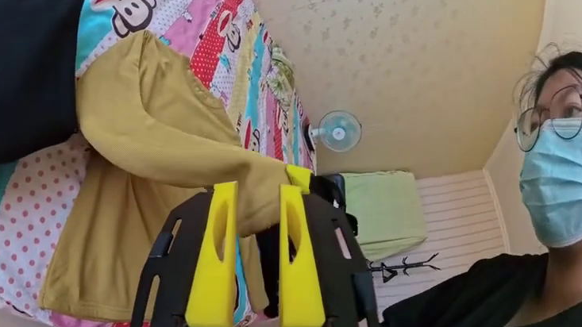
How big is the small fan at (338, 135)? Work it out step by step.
True size ≈ 32.2 cm
Edges: (322, 117), (351, 148)
Apparent size = √((351 − 322)² + (148 − 117)²) = 42 px
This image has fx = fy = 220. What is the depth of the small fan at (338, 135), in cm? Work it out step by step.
Depth = focal length × true size ÷ apparent size = 220 × 32.2 ÷ 42 = 168.7 cm
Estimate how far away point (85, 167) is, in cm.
28.2
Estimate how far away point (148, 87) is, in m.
0.392
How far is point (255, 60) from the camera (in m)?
0.962
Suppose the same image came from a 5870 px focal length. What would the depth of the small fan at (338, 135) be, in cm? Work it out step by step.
Depth = focal length × true size ÷ apparent size = 5870 × 32.2 ÷ 42 = 4500.3 cm
